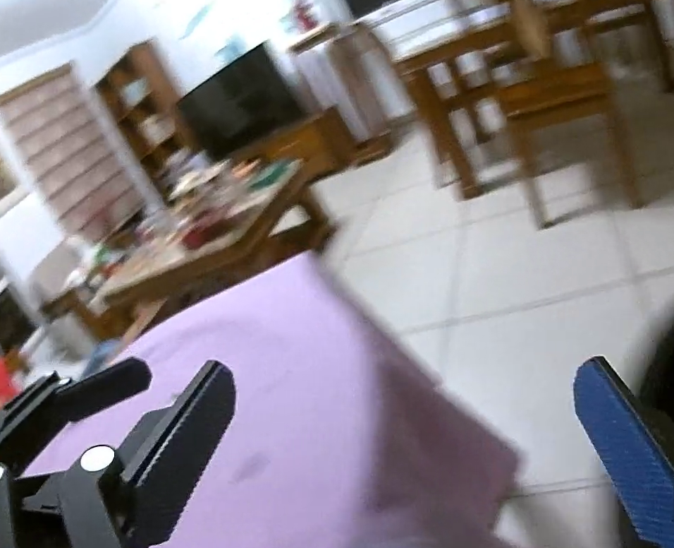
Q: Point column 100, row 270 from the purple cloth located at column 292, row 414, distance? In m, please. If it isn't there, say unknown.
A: 3.78 m
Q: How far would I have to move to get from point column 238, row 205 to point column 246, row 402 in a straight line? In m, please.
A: 2.13 m
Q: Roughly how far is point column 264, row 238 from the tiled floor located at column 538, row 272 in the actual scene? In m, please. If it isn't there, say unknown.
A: 1.35 m
